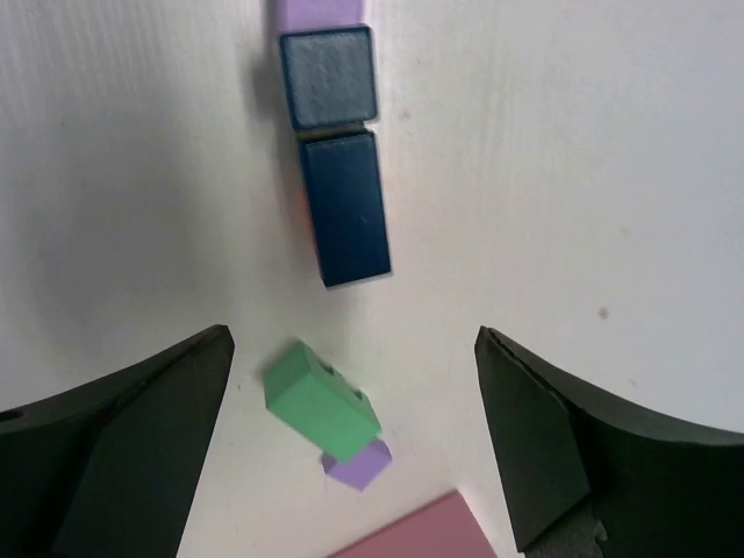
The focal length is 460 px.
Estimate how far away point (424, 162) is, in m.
0.224
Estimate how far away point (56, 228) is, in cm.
19.2
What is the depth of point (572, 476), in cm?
7.9
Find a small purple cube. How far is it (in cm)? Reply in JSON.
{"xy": [367, 464], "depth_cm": 27.1}
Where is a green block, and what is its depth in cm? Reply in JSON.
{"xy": [310, 398], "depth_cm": 22.3}
